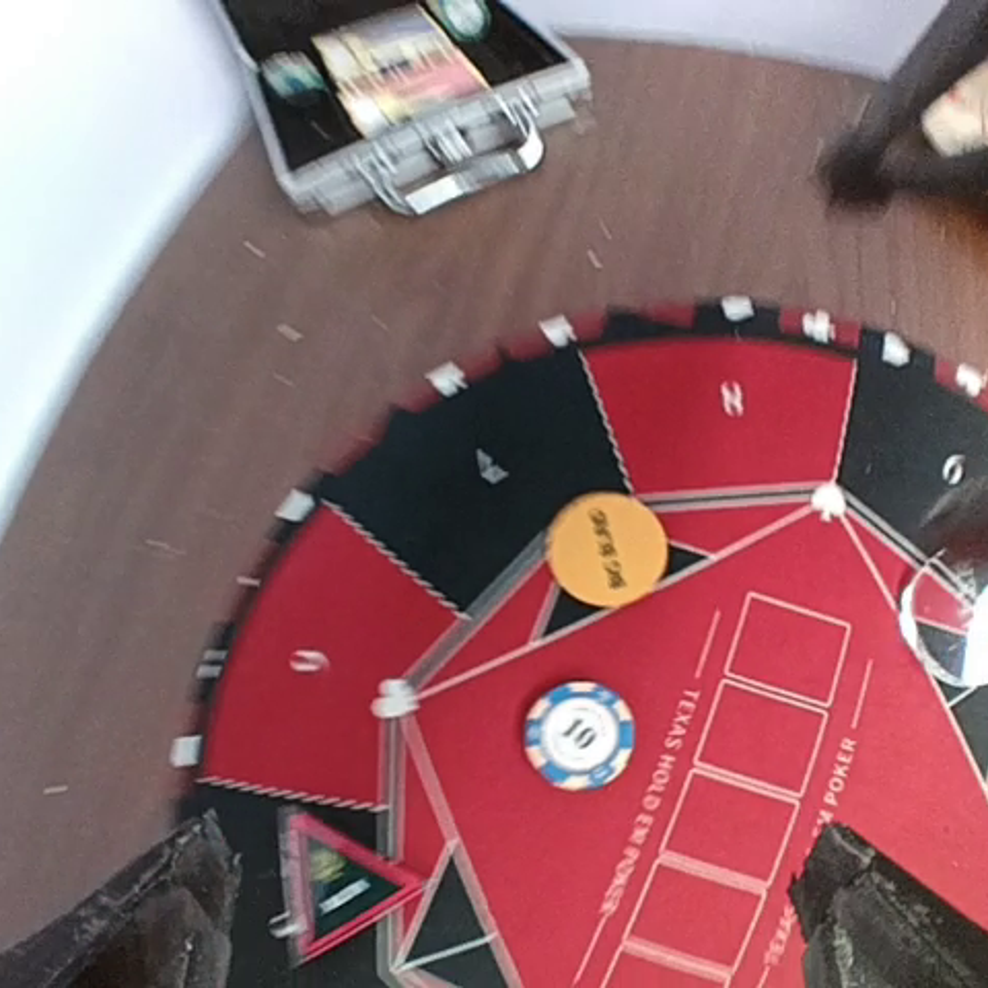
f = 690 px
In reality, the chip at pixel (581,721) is 41 mm wide.
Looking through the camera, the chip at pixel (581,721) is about 255 mm away.
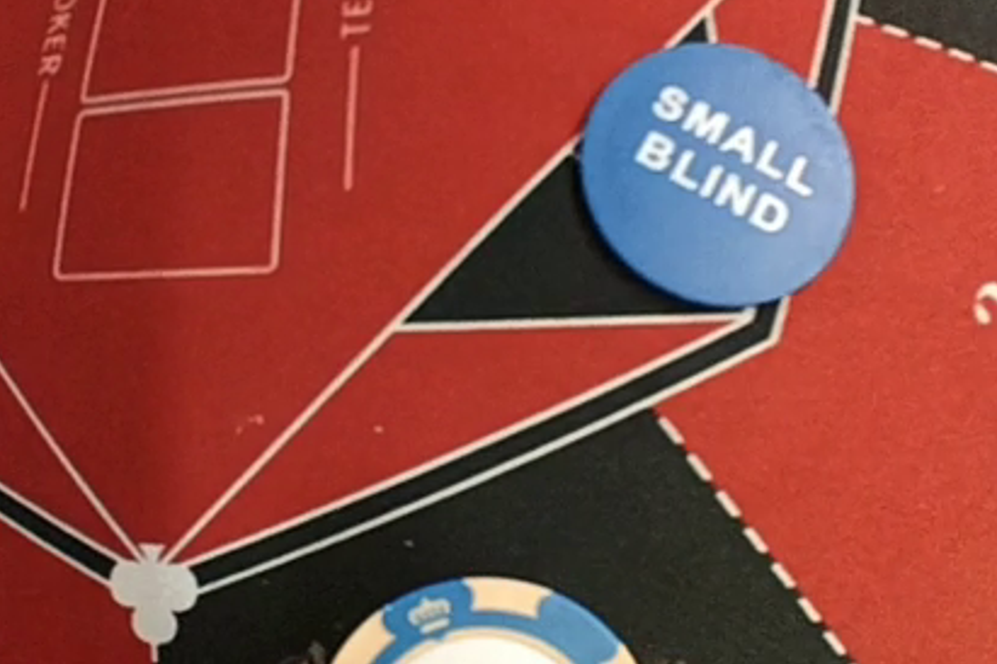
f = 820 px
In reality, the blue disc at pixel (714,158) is 48 mm wide.
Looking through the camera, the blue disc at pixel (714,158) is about 134 mm away.
